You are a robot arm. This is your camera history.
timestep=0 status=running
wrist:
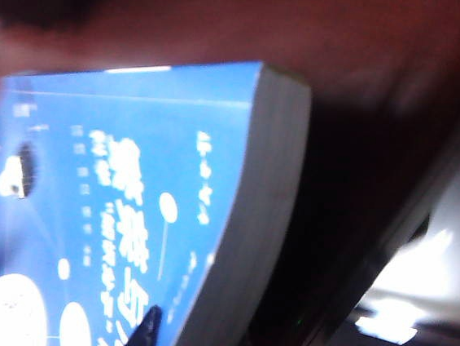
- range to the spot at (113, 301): 14.6 cm
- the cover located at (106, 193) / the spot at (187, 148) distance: 6.6 cm
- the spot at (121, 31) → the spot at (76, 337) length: 14.8 cm
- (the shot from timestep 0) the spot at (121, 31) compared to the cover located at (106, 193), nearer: The cover located at (106, 193)
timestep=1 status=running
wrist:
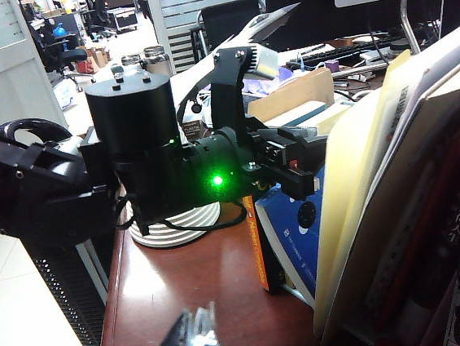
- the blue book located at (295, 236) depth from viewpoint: 39.2 cm
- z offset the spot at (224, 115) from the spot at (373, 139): 6.1 cm
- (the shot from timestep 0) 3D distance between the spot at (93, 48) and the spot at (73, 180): 7.6 cm
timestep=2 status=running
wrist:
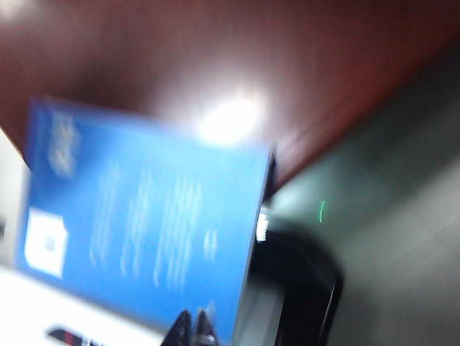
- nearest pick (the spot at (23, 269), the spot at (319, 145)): The spot at (319, 145)
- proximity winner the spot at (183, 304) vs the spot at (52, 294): The spot at (183, 304)
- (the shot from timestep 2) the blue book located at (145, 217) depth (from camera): 32.5 cm
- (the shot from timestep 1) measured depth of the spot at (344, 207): 30.5 cm
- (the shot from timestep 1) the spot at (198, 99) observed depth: 75.7 cm
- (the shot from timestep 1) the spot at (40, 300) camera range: 161.7 cm
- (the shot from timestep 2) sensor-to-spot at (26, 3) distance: 38.1 cm
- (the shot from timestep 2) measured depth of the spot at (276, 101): 31.2 cm
